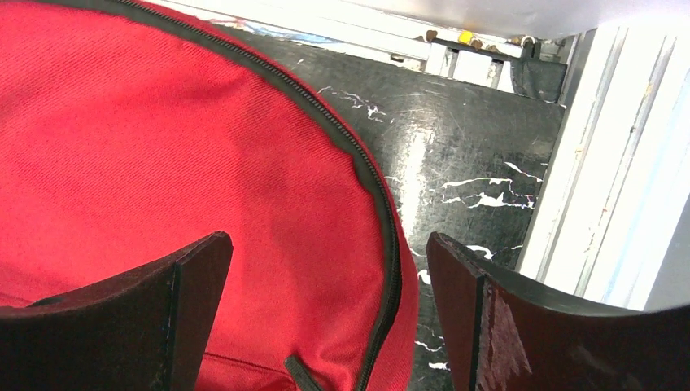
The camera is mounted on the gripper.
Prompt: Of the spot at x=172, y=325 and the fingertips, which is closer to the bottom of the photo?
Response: The spot at x=172, y=325.

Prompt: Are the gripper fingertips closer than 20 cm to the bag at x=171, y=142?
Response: Yes.

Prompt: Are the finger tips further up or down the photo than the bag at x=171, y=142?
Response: Down.

